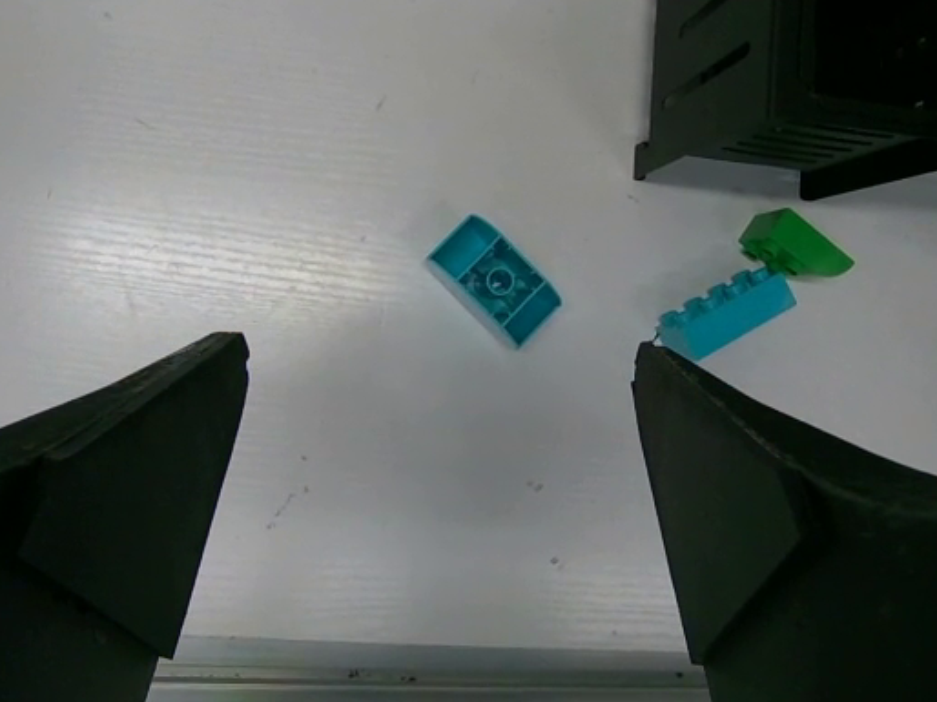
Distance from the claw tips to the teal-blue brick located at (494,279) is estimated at 0.195 m.
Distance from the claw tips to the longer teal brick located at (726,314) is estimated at 0.251 m.
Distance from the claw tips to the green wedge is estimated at 0.282 m.
